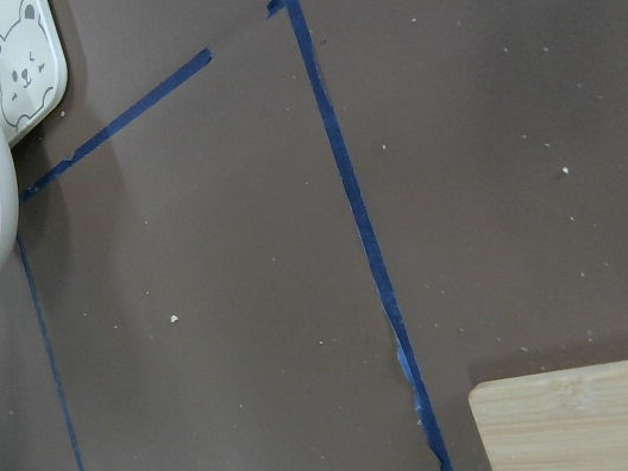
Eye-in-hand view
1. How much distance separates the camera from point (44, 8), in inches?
Roughly 18.1 inches
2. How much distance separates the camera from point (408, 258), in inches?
Roughly 11.9 inches
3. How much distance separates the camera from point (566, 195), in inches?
Roughly 9.9 inches
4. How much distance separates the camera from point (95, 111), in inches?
Roughly 17.6 inches
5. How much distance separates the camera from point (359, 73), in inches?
Roughly 11.9 inches
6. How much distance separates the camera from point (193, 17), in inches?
Roughly 14.5 inches
